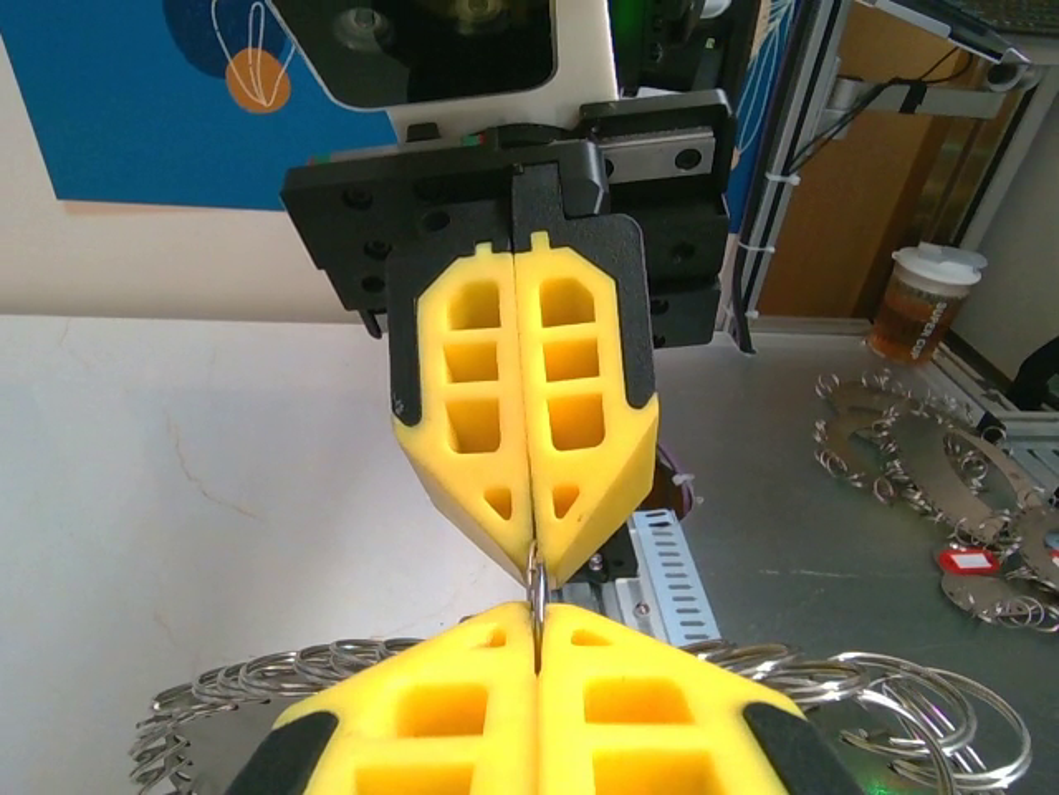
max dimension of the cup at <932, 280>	143 millimetres.
